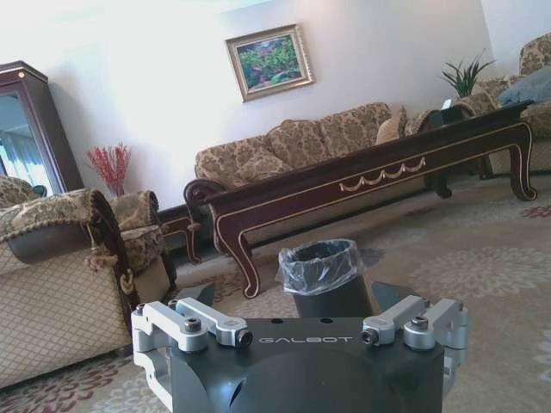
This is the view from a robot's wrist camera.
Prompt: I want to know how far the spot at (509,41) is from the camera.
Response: 366.0 centimeters

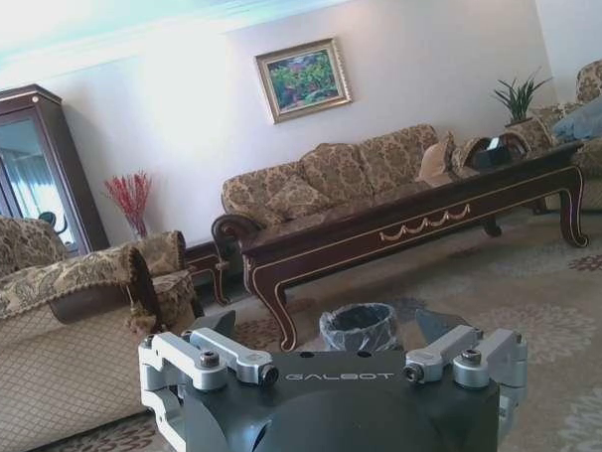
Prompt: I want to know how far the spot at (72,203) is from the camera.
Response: 315.8 centimeters

